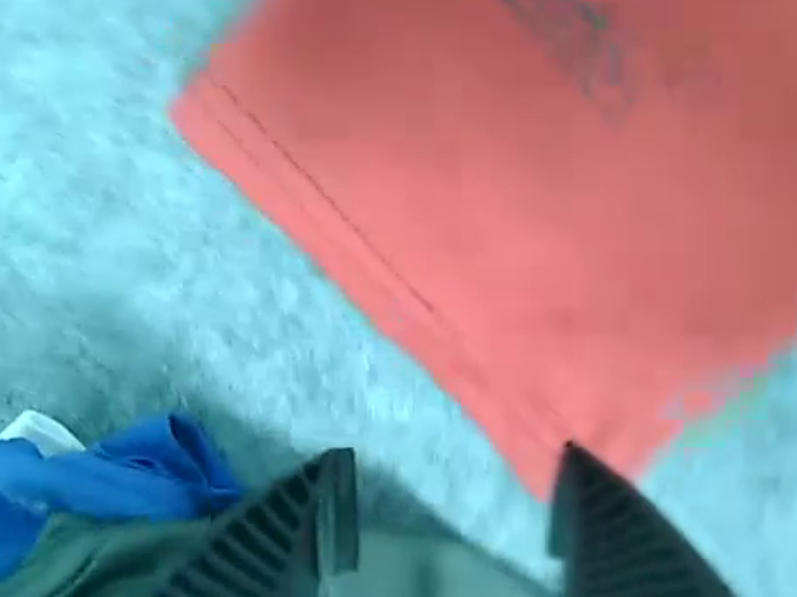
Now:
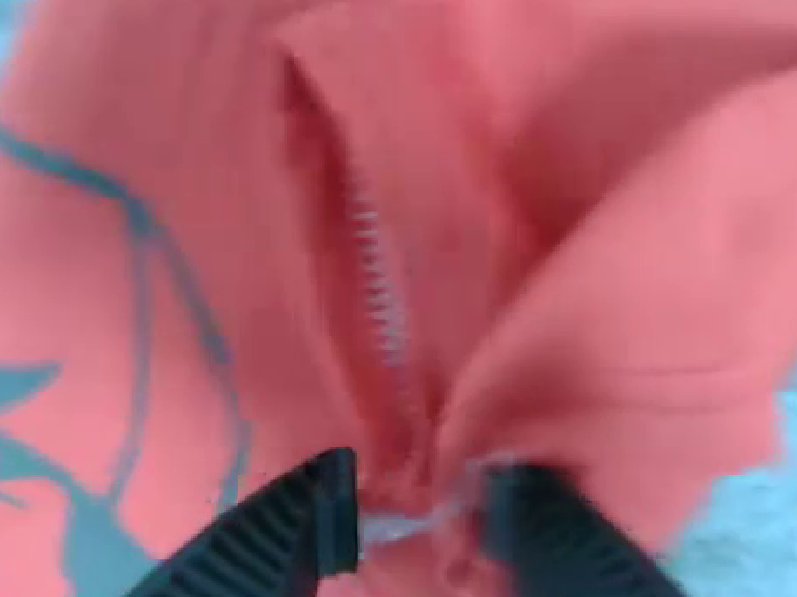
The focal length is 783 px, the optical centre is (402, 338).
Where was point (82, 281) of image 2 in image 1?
out of view
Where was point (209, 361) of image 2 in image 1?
out of view
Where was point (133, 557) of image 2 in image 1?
out of view
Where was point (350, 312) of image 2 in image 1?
out of view
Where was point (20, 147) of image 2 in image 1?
out of view
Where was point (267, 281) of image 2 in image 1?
out of view
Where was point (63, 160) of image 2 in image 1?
out of view
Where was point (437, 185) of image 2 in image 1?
out of view
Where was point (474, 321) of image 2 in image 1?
out of view
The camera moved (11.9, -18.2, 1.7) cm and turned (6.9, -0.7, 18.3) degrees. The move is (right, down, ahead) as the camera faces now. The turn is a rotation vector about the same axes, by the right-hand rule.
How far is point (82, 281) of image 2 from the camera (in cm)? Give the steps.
Match in image 1: out of view, so can't triangulate
Estimated depth ~ 13.9 cm
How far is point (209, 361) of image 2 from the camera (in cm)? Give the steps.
Match in image 1: out of view, so can't triangulate
Estimated depth ~ 14.0 cm
